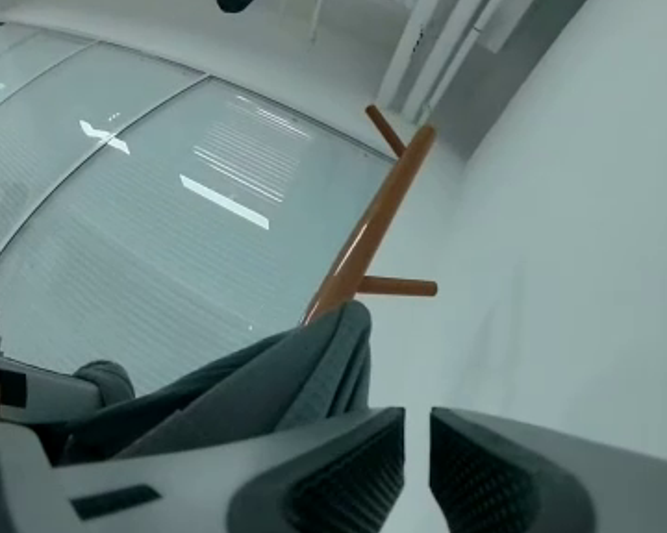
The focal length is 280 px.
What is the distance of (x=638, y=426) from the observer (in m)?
0.127

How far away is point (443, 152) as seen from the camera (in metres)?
1.466

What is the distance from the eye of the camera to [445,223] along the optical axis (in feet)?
4.007

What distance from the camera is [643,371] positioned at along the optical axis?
5.71 inches

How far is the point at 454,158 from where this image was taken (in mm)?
1462

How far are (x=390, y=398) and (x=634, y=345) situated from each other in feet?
2.359

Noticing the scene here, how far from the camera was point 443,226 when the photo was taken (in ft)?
3.971

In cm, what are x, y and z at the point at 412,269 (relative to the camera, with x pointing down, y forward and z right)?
(1.0, 106.7, 30.6)

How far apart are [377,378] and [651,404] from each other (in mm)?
751

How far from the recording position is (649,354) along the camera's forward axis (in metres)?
0.146

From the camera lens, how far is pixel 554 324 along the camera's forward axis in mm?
304

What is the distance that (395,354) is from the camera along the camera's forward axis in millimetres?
870

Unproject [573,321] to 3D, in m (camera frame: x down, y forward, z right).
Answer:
(0.073, 0.272, 0.306)

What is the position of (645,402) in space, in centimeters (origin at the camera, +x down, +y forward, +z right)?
(12.3, 13.0, 26.1)
